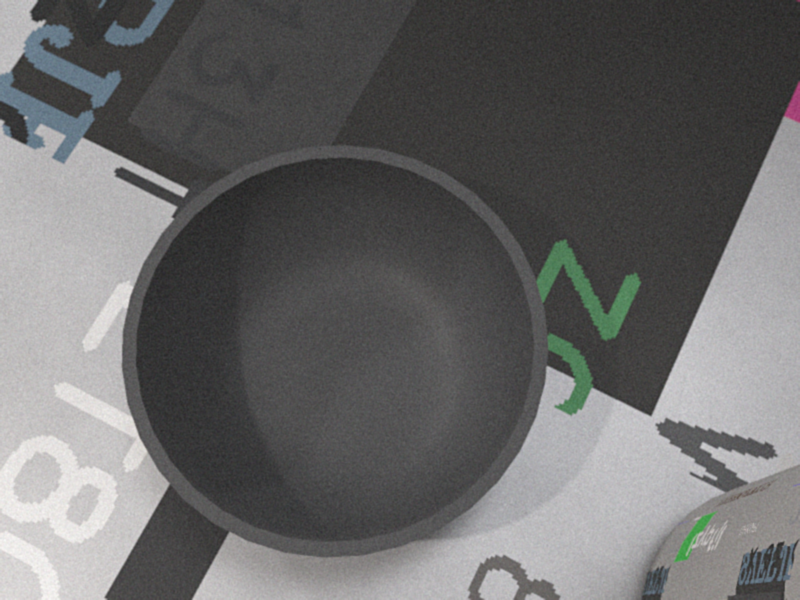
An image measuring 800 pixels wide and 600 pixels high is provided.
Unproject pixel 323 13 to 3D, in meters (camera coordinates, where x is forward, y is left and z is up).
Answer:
(0.276, 0.021, 0.078)

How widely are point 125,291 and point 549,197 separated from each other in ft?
0.36

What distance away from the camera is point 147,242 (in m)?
0.26

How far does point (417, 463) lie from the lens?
0.762 feet

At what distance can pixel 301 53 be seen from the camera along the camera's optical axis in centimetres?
27.2

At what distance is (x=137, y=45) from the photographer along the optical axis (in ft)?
0.89

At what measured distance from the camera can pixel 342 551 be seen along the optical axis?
20.3 centimetres

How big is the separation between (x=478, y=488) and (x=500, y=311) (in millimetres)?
44

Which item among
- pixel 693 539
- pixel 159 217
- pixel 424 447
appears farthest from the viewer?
pixel 159 217

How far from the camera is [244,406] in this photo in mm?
239

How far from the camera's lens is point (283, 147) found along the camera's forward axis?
264mm

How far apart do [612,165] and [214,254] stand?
10.4 centimetres

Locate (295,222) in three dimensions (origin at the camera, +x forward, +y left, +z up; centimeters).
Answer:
(24.3, 2.5, 1.8)

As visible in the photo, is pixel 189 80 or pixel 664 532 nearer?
pixel 664 532

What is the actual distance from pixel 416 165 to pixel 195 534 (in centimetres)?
9.8

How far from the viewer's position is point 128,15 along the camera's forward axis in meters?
0.28

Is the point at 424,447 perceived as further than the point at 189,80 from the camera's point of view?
No
